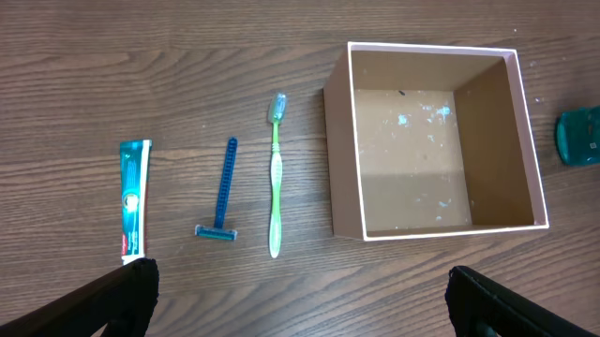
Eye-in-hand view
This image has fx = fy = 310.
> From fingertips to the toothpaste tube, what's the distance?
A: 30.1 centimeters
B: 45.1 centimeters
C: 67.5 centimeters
A
